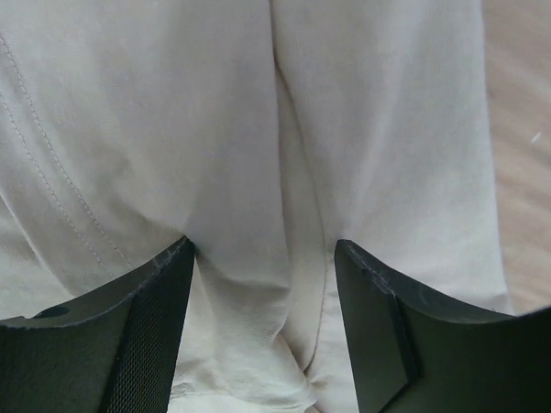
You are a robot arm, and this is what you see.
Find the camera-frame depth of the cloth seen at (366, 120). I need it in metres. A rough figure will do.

0.14m

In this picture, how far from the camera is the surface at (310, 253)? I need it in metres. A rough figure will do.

0.16m

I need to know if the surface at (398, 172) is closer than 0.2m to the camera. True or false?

true

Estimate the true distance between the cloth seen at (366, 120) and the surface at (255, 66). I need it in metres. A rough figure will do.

0.05m

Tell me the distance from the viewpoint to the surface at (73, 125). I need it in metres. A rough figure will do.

0.13m

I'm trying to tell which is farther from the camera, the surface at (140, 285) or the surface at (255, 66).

the surface at (255, 66)

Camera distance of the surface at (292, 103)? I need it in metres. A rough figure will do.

0.13m

